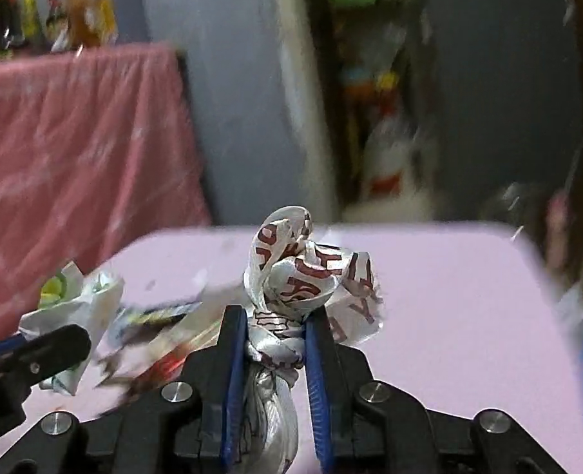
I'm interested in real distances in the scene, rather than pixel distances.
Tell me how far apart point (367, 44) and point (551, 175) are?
111.2cm

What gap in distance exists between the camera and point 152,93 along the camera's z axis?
620mm

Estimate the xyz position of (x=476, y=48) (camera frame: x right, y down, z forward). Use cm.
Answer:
(54.2, -52.9, 95.8)

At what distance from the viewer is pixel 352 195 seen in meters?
1.731

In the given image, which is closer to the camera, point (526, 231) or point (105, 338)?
point (105, 338)

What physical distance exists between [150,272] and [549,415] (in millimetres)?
373

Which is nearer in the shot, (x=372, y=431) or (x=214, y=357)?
(x=372, y=431)

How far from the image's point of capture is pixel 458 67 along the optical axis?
993 mm

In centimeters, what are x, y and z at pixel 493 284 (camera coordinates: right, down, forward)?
(15.9, 3.9, 28.3)

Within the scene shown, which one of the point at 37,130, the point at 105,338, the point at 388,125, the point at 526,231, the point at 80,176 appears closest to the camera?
the point at 105,338

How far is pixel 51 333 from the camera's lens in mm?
152

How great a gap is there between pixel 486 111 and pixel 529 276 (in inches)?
36.89

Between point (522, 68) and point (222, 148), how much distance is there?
90.3cm

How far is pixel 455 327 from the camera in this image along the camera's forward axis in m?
0.250

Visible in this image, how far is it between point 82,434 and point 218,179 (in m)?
0.839

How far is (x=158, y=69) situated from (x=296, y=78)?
277 mm

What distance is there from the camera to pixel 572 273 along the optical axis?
2.988ft

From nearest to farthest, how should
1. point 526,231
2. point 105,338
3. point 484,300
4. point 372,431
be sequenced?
1. point 372,431
2. point 484,300
3. point 105,338
4. point 526,231

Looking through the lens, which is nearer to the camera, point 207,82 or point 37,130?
point 37,130

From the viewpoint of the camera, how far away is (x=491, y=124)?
104.6 centimetres

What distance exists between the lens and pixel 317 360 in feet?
0.310

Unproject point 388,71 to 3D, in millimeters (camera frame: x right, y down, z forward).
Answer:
(480, -798, 1771)

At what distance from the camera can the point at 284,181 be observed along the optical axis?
0.860m
